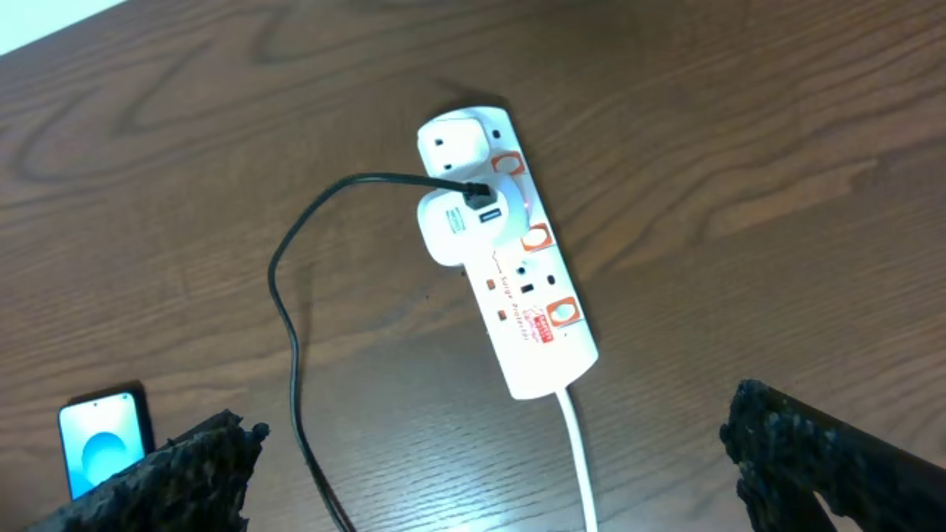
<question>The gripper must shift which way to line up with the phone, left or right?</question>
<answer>left</answer>
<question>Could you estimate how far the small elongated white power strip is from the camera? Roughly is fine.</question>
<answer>approx. 30 centimeters</answer>
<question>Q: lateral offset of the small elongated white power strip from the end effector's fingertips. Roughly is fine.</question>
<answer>right: 1 centimeter</answer>
